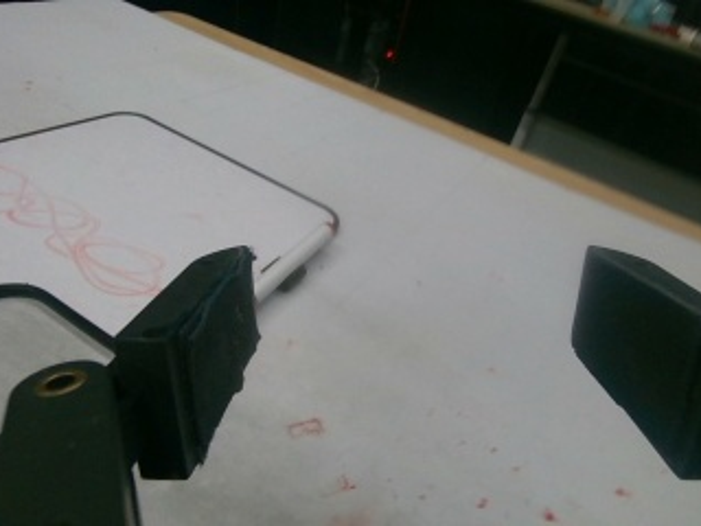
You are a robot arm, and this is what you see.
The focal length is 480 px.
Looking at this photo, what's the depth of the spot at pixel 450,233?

0.332 m

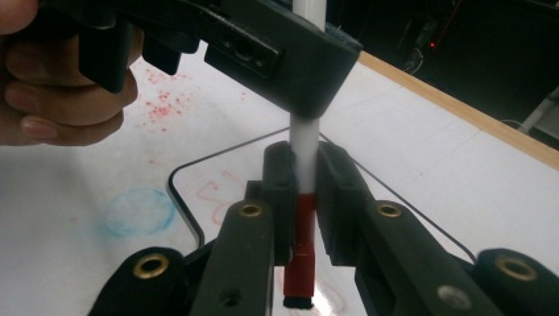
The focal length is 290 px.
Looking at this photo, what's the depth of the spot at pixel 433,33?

1.657 m

